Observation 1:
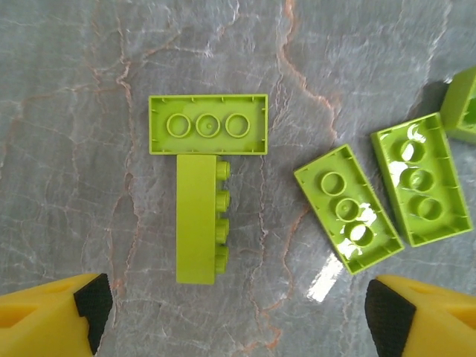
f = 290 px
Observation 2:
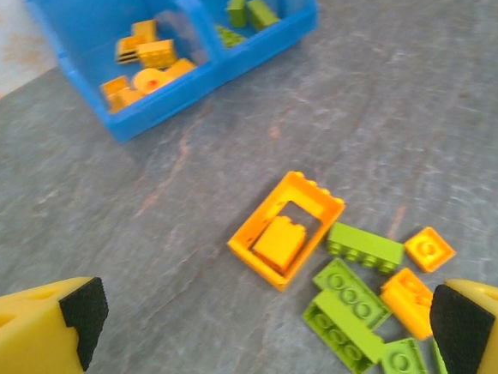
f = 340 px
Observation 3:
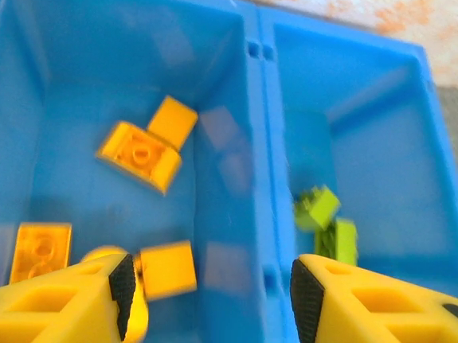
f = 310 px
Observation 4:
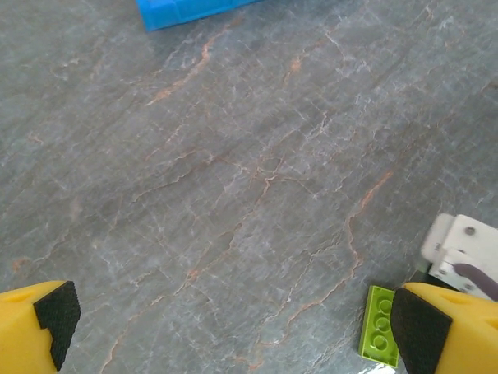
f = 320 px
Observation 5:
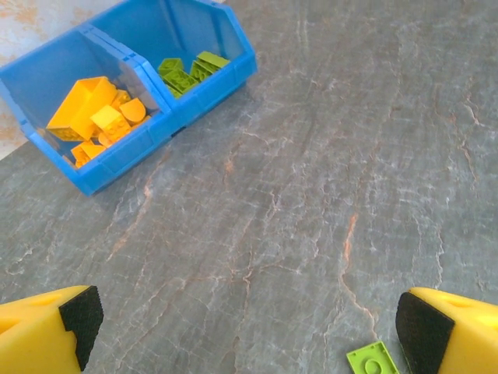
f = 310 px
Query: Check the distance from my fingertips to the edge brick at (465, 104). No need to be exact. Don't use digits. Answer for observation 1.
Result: fourteen centimetres
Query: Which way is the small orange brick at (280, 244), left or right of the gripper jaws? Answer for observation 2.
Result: right
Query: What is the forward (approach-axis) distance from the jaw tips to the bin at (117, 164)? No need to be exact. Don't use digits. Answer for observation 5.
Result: twenty-nine centimetres
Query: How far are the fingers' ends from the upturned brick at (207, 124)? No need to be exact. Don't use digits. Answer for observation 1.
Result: nine centimetres
